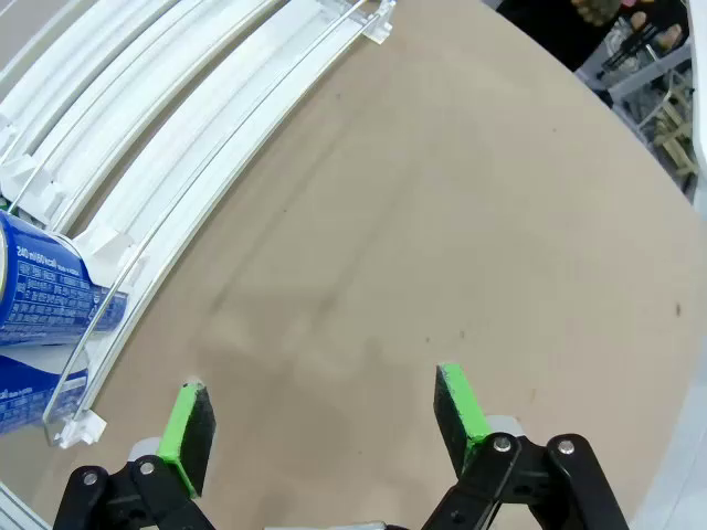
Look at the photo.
Can you see the rack? Yes
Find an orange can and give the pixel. I don't see the orange can anywhere in the frame.
So how far away from us is point column 256, row 468 in this picture? A rough figure will do. 9in
What's the depth of the blue can located at column 39, row 292 in this frame? A rough figure will do. 5in
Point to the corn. I can't tell, because I don't see any corn.
